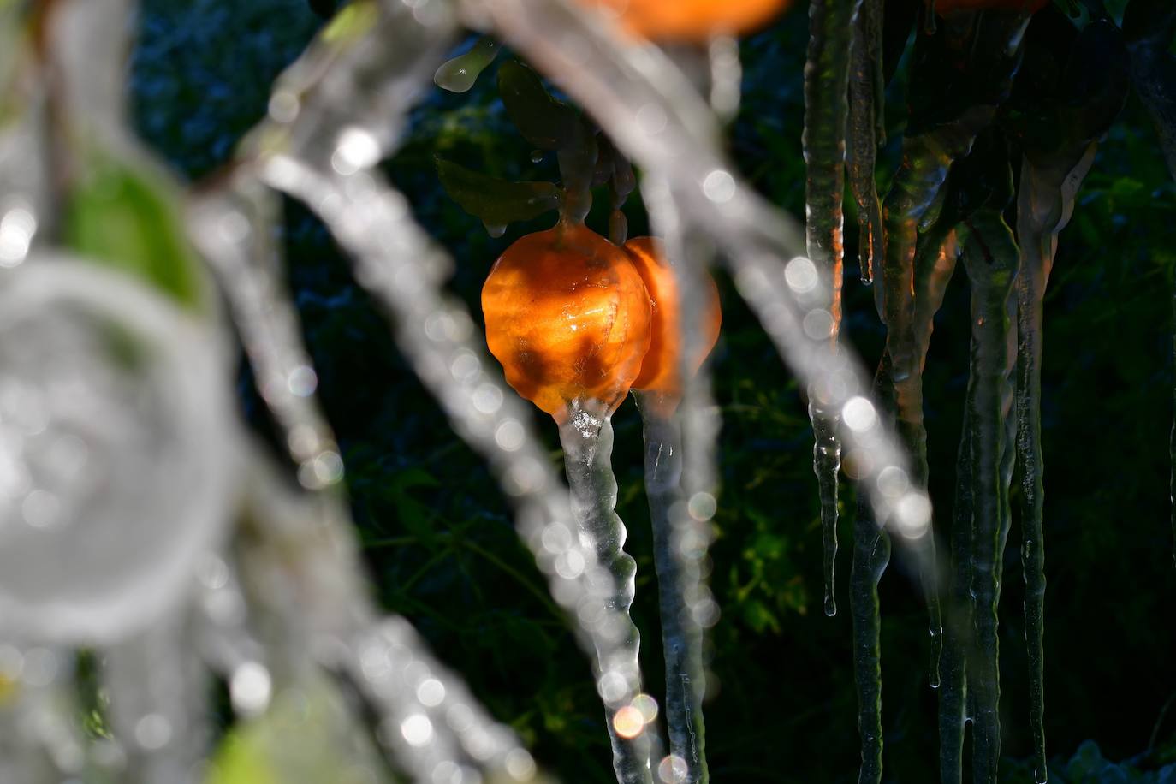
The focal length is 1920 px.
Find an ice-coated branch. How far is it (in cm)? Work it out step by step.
Pixel: (266, 315)
Edges: (228, 174), (323, 487)
Apparent size = √((323 − 228)² + (487 − 174)²) = 327 px
Actual size ≈ 7.5 cm
Depth = focal length × actual size / apparent size = 1920 × 7.5 / 327 = 44.0 cm
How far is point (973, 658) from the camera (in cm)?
73.8
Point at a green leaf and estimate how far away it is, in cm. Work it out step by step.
Pixel: (134, 228)
Edges: (84, 178), (204, 298)
Apparent size = √((204 − 84)² + (298 − 178)²) = 170 px
Actual size ≈ 3.4 cm
Depth = focal length × actual size / apparent size = 1920 × 3.4 / 170 = 38.4 cm
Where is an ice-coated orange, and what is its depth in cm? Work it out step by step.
Pixel: (567, 317)
Edges: (546, 230), (604, 412)
Apparent size = √((604 − 546)² + (412 − 230)²) = 191 px
Actual size ≈ 7.1 cm
Depth = focal length × actual size / apparent size = 1920 × 7.1 / 191 = 71.4 cm
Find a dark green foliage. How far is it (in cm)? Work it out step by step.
Pixel: (496, 195)
Edges: (441, 182), (555, 208)
Apparent size = √((555 − 441)² + (208 − 182)²) = 117 px
Actual size ≈ 4.5 cm
Depth = focal length × actual size / apparent size = 1920 × 4.5 / 117 = 73.8 cm
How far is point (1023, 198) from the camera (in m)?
0.683
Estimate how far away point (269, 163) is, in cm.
42.8
